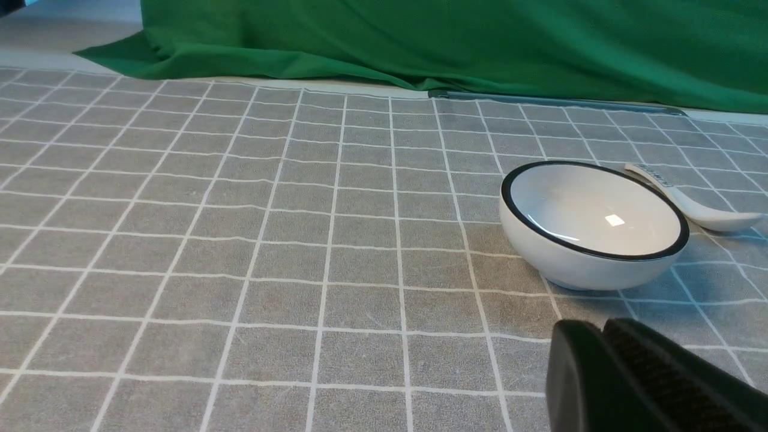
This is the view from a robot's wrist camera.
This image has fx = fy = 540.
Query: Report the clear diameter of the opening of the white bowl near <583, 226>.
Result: 10.5 cm.
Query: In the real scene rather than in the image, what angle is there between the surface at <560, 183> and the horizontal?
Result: 52 deg.
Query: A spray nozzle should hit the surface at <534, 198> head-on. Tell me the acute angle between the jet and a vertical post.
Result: 49 deg.
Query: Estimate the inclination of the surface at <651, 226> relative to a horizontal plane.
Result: 50 deg.
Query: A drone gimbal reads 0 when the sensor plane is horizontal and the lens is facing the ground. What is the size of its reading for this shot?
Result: 56 deg.
